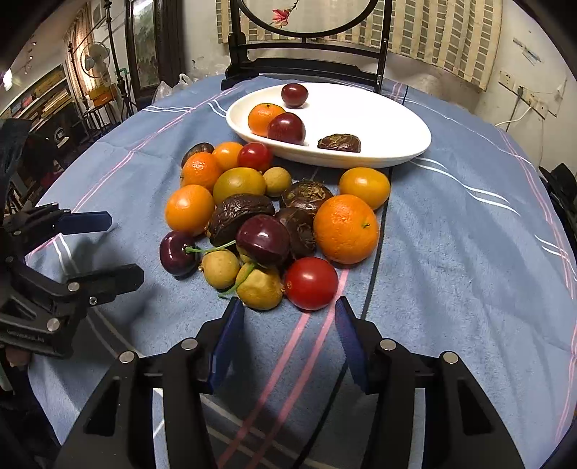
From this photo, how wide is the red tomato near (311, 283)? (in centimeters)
3.0 centimeters
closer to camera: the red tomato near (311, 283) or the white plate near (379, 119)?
the red tomato
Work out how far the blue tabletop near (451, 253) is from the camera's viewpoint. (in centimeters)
14.2 centimeters
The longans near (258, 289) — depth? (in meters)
0.114 meters
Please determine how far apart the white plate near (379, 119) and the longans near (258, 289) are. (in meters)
0.298 meters
